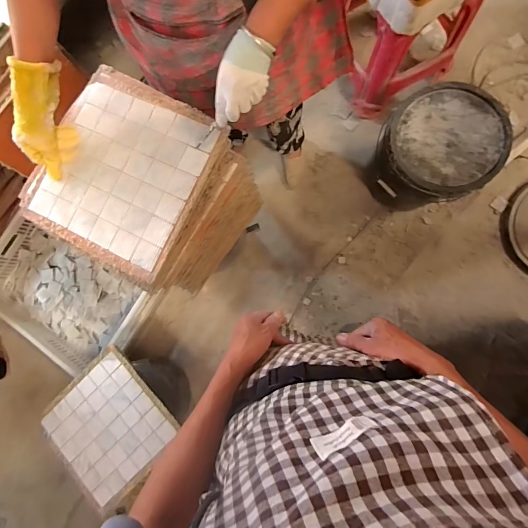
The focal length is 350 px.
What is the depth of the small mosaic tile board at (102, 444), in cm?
101.2
